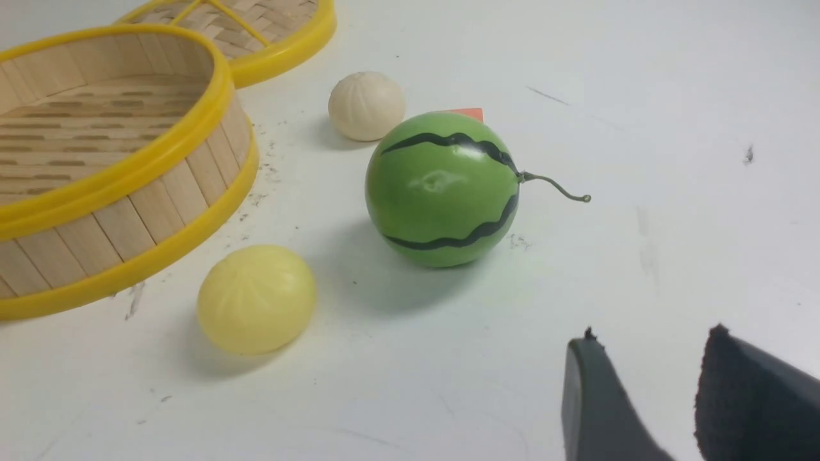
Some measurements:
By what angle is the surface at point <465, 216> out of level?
~80 deg
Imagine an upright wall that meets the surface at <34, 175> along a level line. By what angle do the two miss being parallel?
~89 deg
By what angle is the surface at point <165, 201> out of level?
~84 deg
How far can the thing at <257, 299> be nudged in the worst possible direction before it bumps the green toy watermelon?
~0.036m
